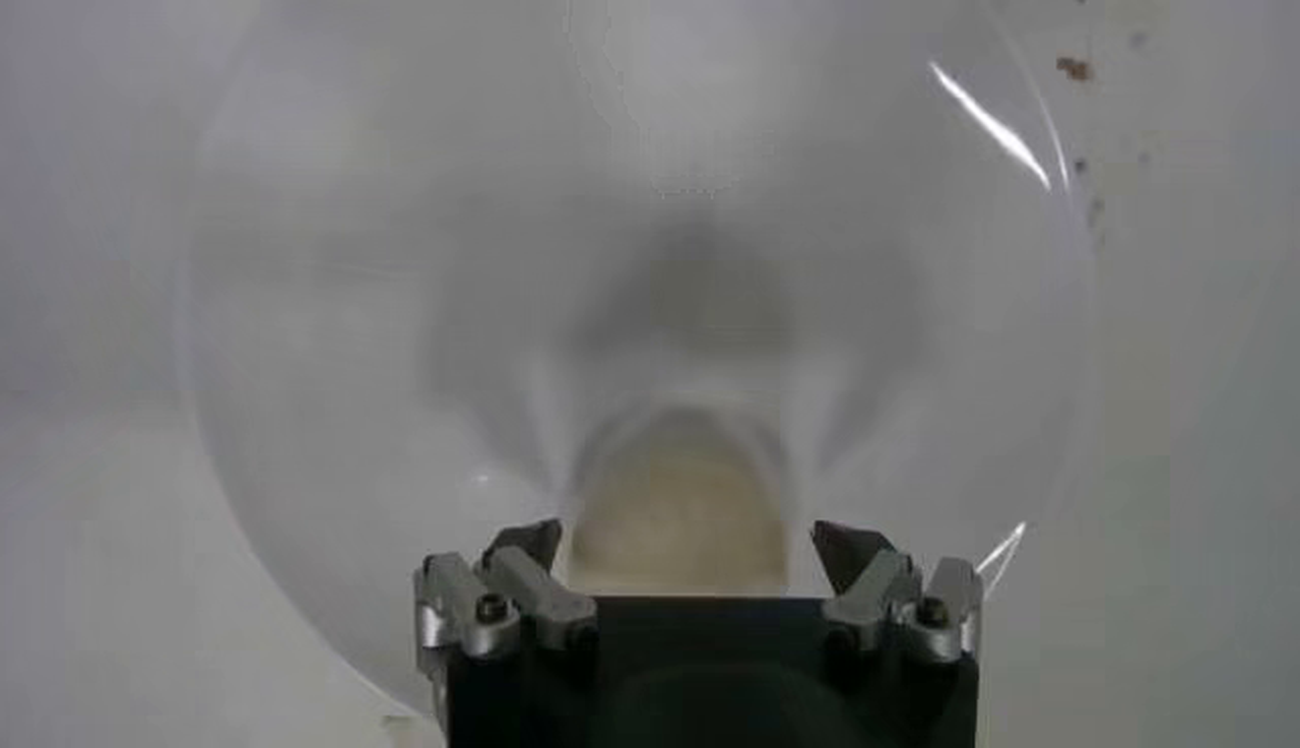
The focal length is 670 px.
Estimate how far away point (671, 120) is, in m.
0.242
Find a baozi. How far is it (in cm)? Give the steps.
Location: (681, 509)
Opposite edges: (581, 505), (778, 505)
Size in pixels = 778 - 581 = 197 px
Real size: about 7.5 cm
Distance from the camera = focal length * real size / size in pixels = 670 * 7.5 / 197 = 25.5 cm
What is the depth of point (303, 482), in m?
0.233
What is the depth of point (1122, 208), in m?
0.268
